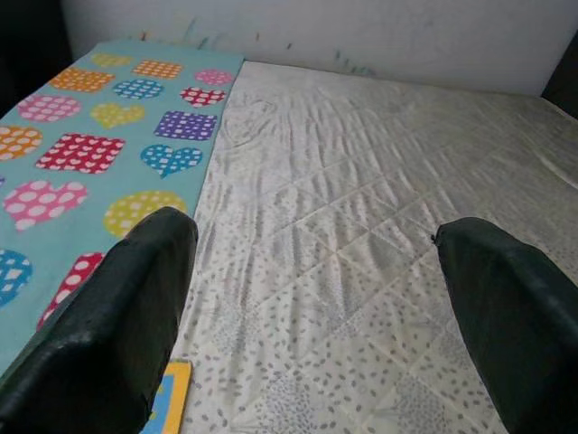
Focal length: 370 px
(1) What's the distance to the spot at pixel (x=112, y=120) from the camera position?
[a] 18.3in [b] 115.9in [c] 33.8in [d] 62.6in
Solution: c
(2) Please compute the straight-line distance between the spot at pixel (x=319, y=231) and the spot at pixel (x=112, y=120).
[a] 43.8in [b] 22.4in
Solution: b
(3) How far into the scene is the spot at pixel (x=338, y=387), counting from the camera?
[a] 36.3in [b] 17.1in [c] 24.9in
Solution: b
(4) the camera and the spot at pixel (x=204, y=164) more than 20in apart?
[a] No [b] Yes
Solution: b
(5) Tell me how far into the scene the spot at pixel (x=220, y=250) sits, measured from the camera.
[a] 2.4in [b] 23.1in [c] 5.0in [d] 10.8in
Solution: b
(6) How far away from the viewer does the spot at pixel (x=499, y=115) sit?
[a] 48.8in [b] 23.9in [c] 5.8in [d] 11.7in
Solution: a
